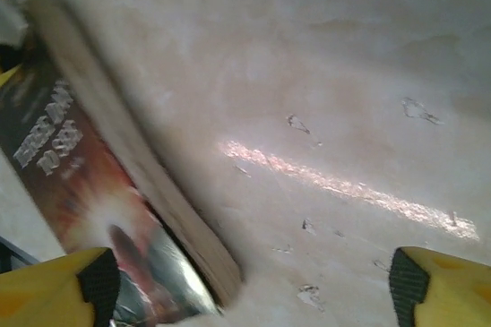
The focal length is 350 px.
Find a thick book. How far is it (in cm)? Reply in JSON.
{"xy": [64, 128], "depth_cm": 22.6}
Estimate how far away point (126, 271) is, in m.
0.234
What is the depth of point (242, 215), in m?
0.197
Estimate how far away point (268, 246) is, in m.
0.195
